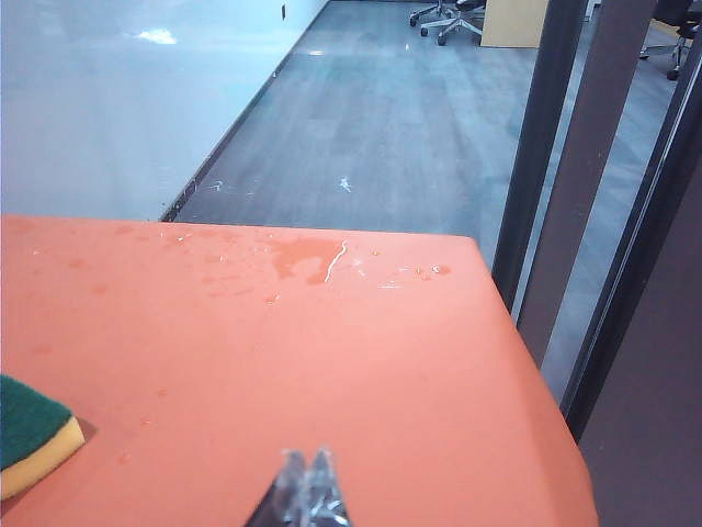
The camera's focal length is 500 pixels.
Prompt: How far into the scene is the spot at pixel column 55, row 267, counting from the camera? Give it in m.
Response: 0.438 m

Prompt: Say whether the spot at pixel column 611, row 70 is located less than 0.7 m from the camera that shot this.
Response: yes

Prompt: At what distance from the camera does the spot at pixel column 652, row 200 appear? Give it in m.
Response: 0.467 m

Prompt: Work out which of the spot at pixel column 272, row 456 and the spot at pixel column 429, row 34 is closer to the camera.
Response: the spot at pixel column 272, row 456

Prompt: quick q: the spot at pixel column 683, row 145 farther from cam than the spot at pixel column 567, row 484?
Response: yes

